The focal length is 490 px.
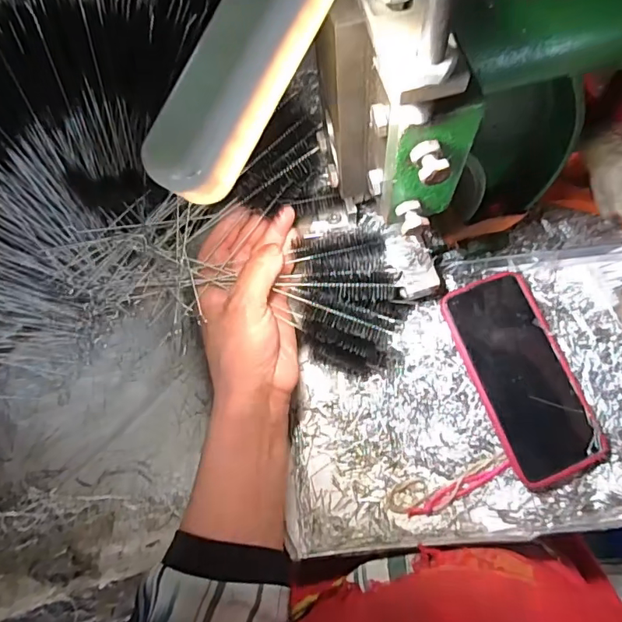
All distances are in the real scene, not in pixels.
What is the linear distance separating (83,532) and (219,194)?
1.253ft

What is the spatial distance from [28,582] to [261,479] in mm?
223

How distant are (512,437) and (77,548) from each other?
352 millimetres

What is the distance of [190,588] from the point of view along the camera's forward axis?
1.015 ft

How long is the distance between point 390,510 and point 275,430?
0.428 feet

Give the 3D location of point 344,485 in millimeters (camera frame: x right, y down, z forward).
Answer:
(27, 137, 412)

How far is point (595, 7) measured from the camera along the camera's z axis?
22.5 cm

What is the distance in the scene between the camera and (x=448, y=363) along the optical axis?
417 mm

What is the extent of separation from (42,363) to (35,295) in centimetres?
6.3

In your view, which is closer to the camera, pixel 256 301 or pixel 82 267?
pixel 256 301

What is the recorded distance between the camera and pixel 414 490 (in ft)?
1.331

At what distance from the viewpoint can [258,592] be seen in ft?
1.050

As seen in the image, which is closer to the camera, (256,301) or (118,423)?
(256,301)

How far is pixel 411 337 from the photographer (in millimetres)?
421

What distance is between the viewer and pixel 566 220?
0.465 metres

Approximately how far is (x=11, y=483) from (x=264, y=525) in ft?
0.790

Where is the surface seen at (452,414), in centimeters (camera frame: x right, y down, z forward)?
(11.8, 8.3, 41.8)

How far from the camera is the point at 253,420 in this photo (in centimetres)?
32.5

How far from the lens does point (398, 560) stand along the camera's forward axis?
38.2 cm

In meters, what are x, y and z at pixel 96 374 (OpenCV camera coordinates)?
(-0.193, 0.055, 0.457)

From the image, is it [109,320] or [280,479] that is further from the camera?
[109,320]
